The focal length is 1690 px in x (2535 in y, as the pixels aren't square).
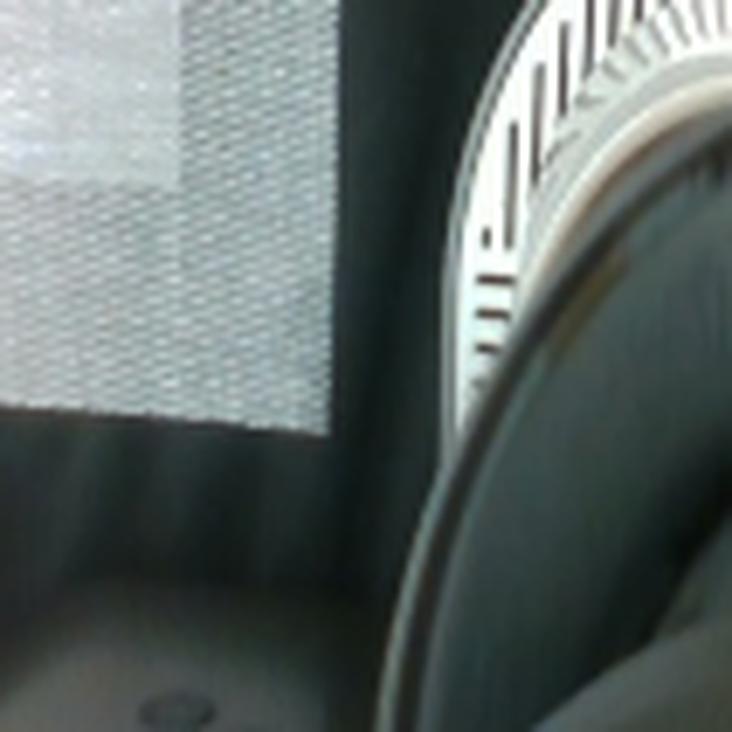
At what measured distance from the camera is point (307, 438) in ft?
1.461

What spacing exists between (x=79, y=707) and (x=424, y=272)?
0.116 m

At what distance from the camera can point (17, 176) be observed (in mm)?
452

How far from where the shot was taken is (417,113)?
42.9 cm

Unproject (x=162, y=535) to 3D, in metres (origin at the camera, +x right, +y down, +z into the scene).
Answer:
(-0.054, 0.030, 0.457)

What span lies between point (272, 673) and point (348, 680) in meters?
0.018

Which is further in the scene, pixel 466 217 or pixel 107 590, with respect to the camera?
pixel 107 590

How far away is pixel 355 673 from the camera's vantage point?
398 millimetres

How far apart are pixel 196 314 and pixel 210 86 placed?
0.040 m

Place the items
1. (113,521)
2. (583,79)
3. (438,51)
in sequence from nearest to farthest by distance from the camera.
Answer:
(583,79)
(438,51)
(113,521)

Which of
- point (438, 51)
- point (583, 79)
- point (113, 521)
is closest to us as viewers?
point (583, 79)

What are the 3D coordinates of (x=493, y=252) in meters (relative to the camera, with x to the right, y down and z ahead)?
(0.031, -0.018, 0.407)

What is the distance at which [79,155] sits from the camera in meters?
0.448

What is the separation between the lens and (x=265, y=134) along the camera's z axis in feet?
1.435

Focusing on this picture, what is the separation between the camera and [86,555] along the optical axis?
462 millimetres

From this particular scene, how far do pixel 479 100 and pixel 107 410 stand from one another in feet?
0.376

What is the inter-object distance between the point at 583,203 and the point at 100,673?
133mm

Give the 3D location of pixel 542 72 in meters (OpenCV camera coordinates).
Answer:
(0.042, -0.046, 0.397)

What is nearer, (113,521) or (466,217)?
(466,217)

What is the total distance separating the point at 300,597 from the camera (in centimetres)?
43.6

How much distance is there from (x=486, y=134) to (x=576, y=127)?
0.023 metres

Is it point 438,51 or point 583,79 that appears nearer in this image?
point 583,79

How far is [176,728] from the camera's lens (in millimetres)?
371
